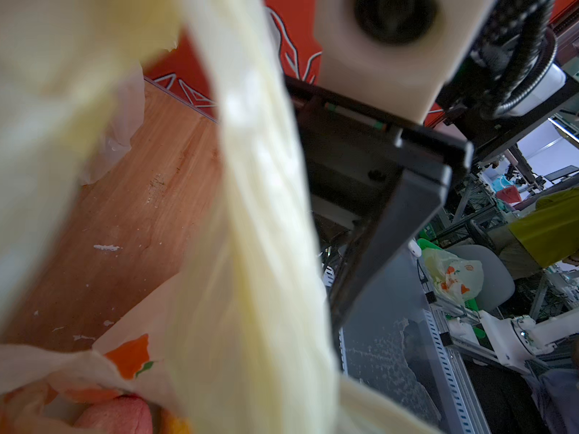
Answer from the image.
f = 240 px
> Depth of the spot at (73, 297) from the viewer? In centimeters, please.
About 26.2 centimeters.
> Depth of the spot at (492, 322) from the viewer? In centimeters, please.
About 84.8 centimeters.
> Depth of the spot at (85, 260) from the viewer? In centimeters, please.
About 28.5 centimeters.
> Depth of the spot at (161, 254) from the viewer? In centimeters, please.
About 34.7 centimeters.
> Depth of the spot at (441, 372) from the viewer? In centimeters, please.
About 61.0 centimeters.
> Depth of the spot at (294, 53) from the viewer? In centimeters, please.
About 55.5 centimeters.
